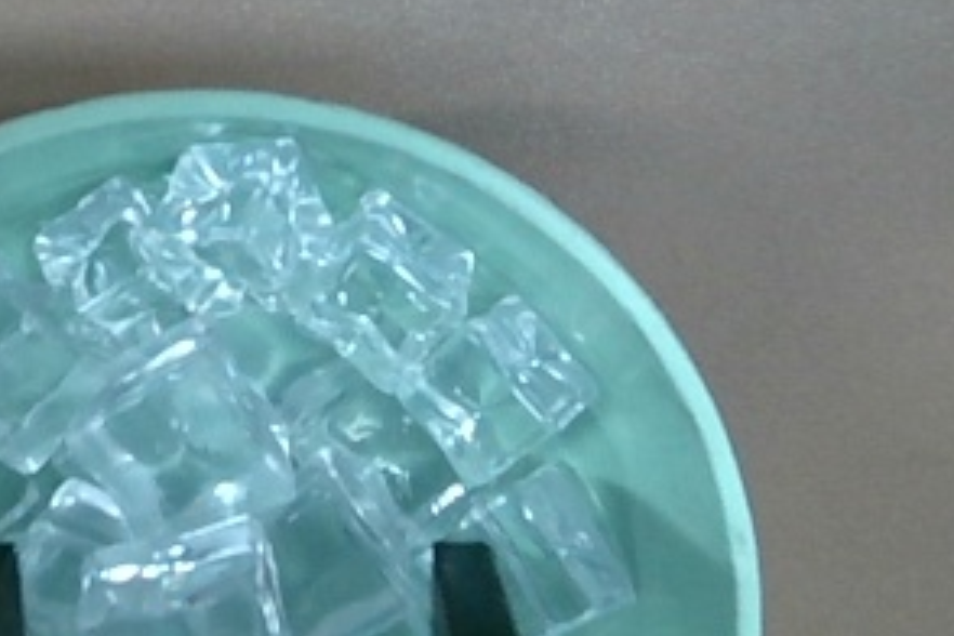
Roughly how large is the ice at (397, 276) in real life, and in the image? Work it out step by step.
Actual span ≈ 2.1 cm
Edge pixels: (338, 349), (434, 231)
Span in the image = √((434 - 338)² + (349 - 231)²) = 152 px
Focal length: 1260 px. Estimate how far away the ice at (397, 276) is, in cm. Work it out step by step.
Depth = focal length · actual span / span in the image = 1260 · 2.1 / 152 = 17.4 cm
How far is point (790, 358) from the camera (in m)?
0.20
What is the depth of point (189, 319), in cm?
17.1
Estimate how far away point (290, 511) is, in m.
0.17
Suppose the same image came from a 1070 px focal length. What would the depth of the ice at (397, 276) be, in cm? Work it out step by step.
Depth = focal length · actual span / span in the image = 1070 · 2.1 / 152 = 14.8 cm
